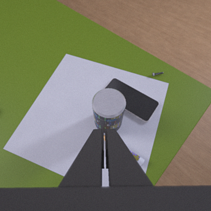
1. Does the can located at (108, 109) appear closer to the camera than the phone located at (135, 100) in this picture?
yes
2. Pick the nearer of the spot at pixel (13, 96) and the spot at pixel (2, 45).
The spot at pixel (13, 96) sits closer.
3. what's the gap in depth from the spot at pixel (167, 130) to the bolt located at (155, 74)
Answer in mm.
Approximately 79mm.
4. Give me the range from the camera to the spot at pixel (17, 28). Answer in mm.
The camera is 640mm from the spot at pixel (17, 28).
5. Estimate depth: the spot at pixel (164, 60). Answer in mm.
I'd say 1434mm.
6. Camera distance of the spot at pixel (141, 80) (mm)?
Roughly 521mm.
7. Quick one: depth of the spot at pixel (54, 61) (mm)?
About 559mm.
